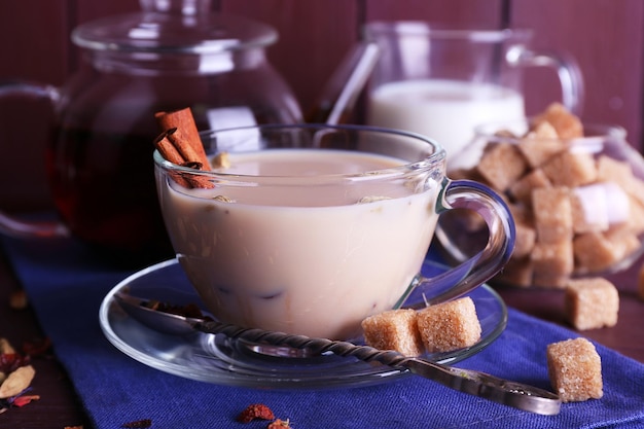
how long the teaspoon located at column 358, row 352 is?
1: 254 millimetres
2: 79 millimetres
3: 44 millimetres
4: 142 millimetres
=> 4
how long the glass cup located at column 321, row 226 is?
1: 67 millimetres
2: 116 millimetres
=> 2
how long the glass saucer located at column 244, row 355 is?
1: 132 millimetres
2: 215 millimetres
=> 1
I'm wondering whether the brown sugar cube located at column 449, row 325 is less wide than 30 millimetres.
1: Yes
2: No
=> 1
